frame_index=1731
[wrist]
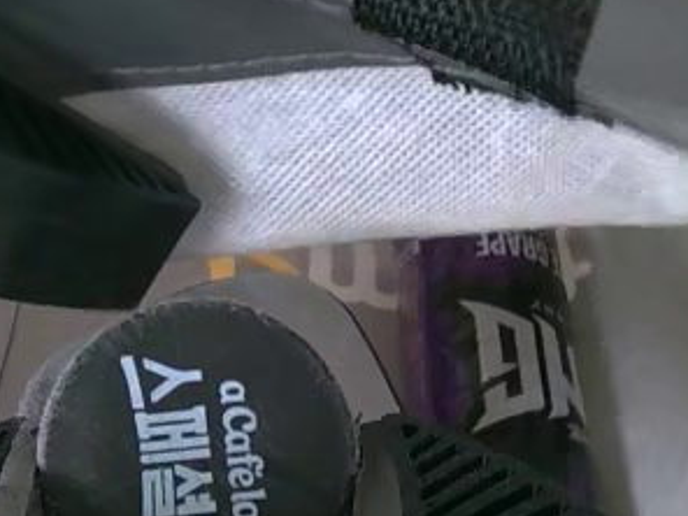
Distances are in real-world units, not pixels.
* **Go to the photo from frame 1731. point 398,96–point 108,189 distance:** 4.5 cm
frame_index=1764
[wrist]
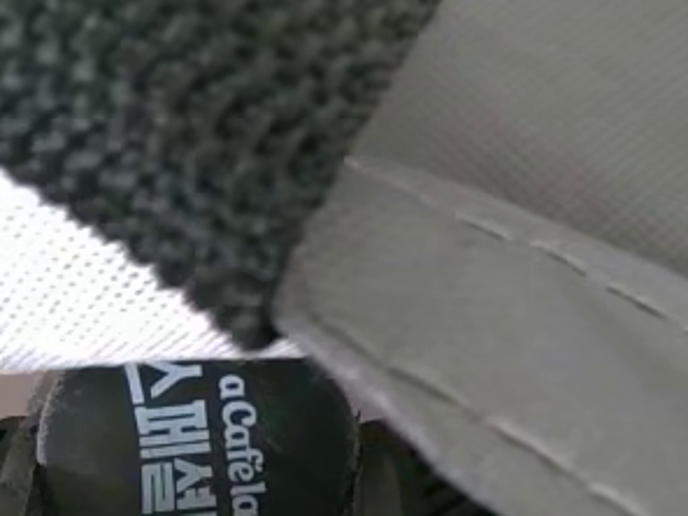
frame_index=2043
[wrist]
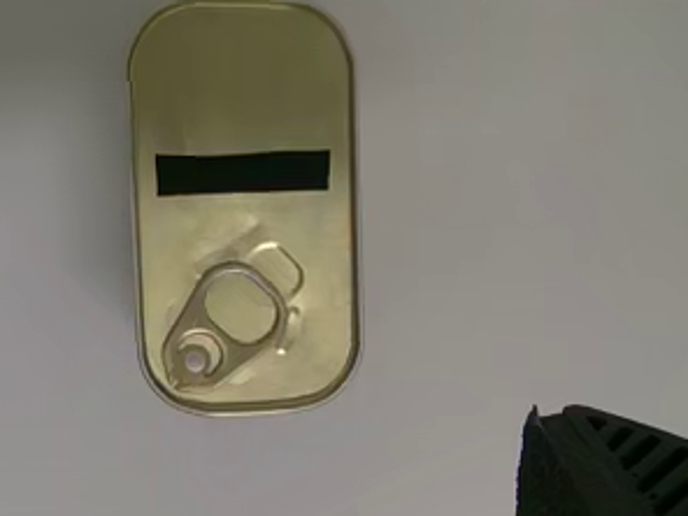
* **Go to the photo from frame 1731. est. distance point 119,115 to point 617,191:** 7.9 cm
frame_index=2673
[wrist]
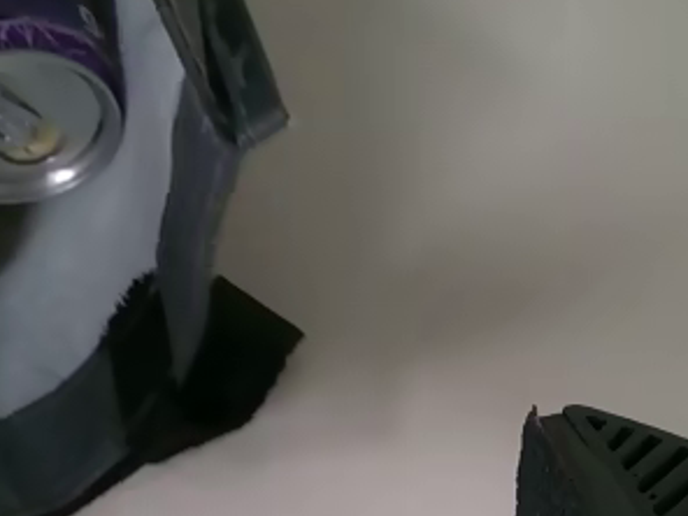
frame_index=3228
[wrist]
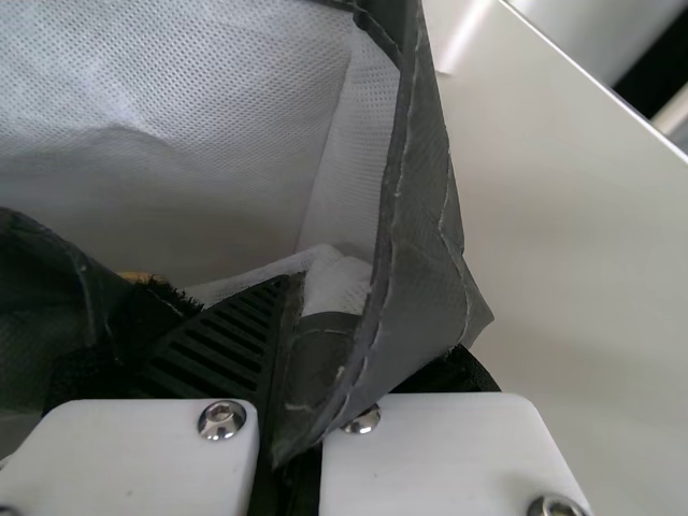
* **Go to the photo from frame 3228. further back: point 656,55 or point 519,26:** point 656,55
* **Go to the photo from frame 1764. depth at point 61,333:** 9.4 cm
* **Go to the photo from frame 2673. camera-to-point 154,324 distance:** 20.9 cm
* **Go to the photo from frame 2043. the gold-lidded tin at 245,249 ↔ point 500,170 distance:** 10.1 cm
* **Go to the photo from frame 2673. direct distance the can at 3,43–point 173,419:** 9.5 cm
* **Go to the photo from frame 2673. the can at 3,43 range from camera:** 21.1 cm
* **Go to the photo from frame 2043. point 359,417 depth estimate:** 28.1 cm
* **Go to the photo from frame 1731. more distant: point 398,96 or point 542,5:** point 398,96
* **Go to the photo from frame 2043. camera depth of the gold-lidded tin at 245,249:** 22.9 cm
